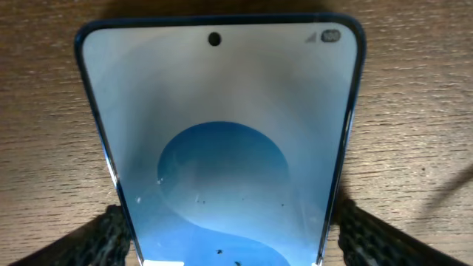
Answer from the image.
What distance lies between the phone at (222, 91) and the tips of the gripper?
5.4 cm

